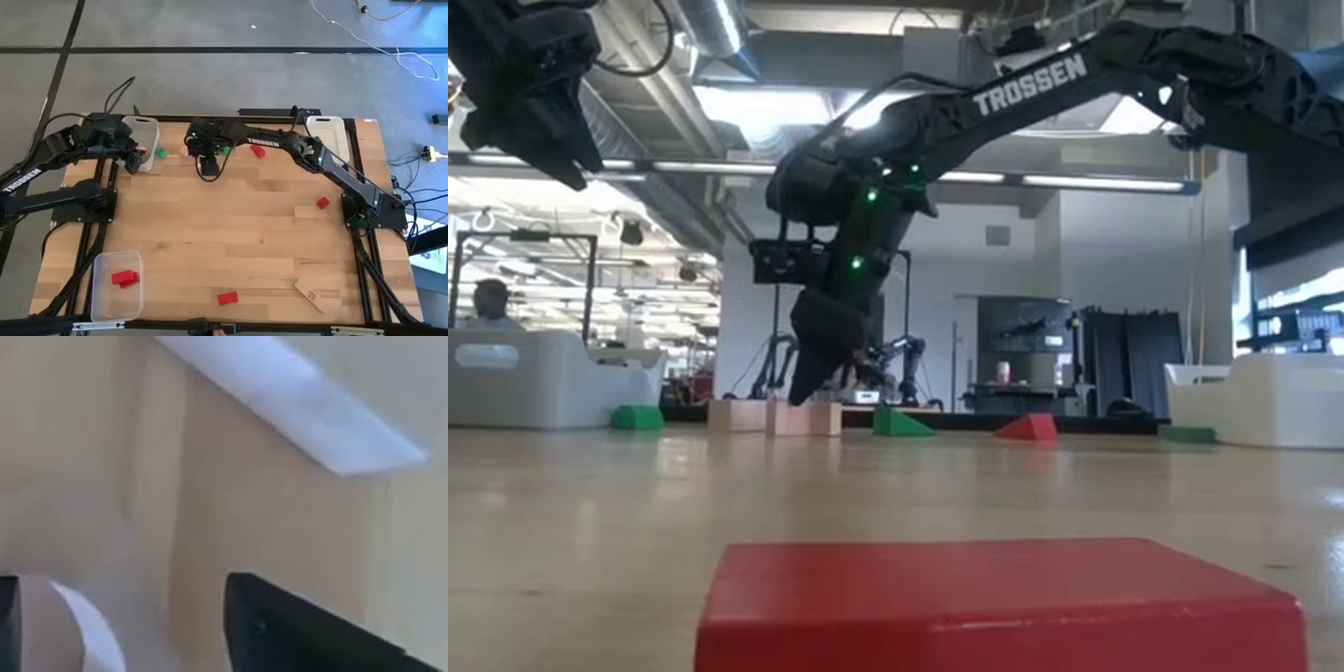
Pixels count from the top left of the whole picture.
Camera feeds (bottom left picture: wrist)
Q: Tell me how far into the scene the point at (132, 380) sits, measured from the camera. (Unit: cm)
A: The camera is 14.1 centimetres from the point at (132, 380).
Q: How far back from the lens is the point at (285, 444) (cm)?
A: 15.5 centimetres.
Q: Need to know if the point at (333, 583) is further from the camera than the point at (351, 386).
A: Yes.
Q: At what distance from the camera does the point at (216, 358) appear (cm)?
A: That's 13.8 centimetres.
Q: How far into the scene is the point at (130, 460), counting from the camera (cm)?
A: Roughly 14.0 centimetres.
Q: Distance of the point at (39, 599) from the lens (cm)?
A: 13.0 centimetres or so.
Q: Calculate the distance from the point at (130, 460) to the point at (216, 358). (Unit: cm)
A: The distance is about 2.8 centimetres.
